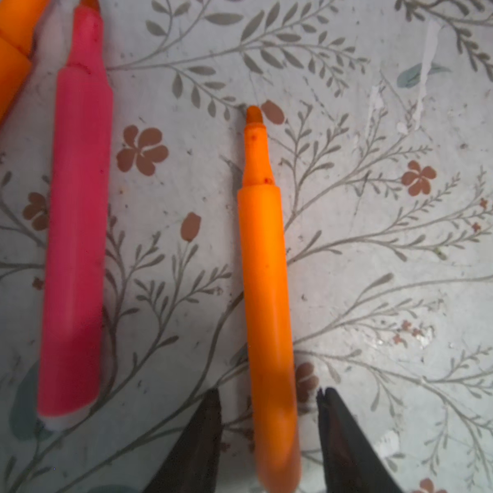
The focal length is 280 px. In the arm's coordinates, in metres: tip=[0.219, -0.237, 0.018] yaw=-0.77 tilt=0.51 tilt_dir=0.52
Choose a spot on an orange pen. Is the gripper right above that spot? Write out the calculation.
Orange pen: pixel (270, 351)
Where the gripper would land: (268, 406)
Gap right in the image ≈ 0.000 m
Gap up in the image ≈ 0.019 m
Image right, in the arm's axes = (cos(yaw), sin(yaw)) = (cos(-0.77), sin(-0.77)) = (0.718, -0.696)
Image up, in the arm's axes = (-sin(yaw), cos(yaw)) = (0.696, 0.718)
Move = gap right × image right + gap up × image up = 0.000 × (0.718, -0.696) + 0.019 × (0.696, 0.718) = (0.013, 0.014) m
Target = tip + move = (0.219, -0.237) + (0.013, 0.014) = (0.232, -0.223) m
Length of the move = √(0.013² + 0.014²) = 0.019 m
Lined up (within 0.02 m)? 0.019 < 0.02, so yes
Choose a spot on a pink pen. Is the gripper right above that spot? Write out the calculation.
Pink pen: pixel (84, 95)
Where the gripper would land: (268, 406)
Gap right in the image ≈ -0.054 m
Gap up in the image ≈ 0.092 m
Image right, in the arm's axes = (cos(yaw), sin(yaw)) = (cos(-0.77), sin(-0.77)) = (0.718, -0.696)
Image up, in the arm's axes = (-sin(yaw), cos(yaw)) = (0.696, 0.718)
Move = gap right × image right + gap up × image up = -0.054 × (0.718, -0.696) + 0.092 × (0.696, 0.718) = (0.025, 0.104) m
Target = tip + move = (0.219, -0.237) + (0.025, 0.104) = (0.244, -0.133) m
Length of the move = √(0.025² + 0.104²) = 0.107 m
Lined up (within 0.02 m)? 0.107 ≥ 0.02, so no
